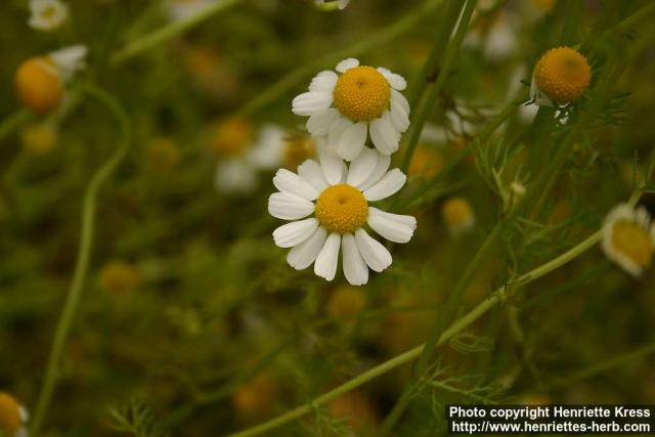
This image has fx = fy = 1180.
length (the flower cluster): 0.03 m
farthest of the yellow flower center at pixel (39, 85) and the yellow disc floret at pixel (563, 75): the yellow flower center
the flower cluster distance from viewpoint: 0.17 m
camera depth of the white petal at pixel (353, 262): 0.16 m
